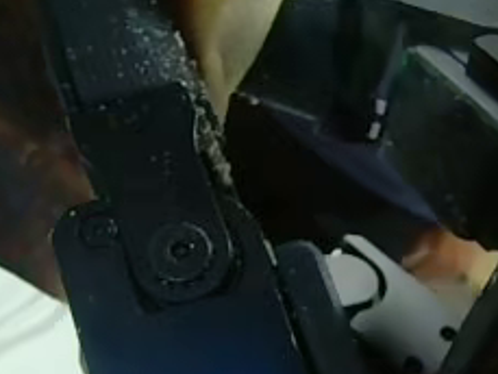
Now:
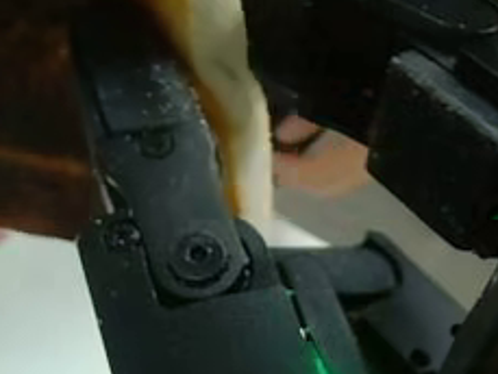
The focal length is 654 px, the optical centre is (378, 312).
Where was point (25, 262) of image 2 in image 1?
out of view
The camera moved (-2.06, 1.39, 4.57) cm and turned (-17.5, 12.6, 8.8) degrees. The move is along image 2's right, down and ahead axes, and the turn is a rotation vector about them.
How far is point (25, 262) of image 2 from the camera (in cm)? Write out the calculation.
Match in image 1: out of view, so can't triangulate
Depth by eye ≈ 36.8 cm
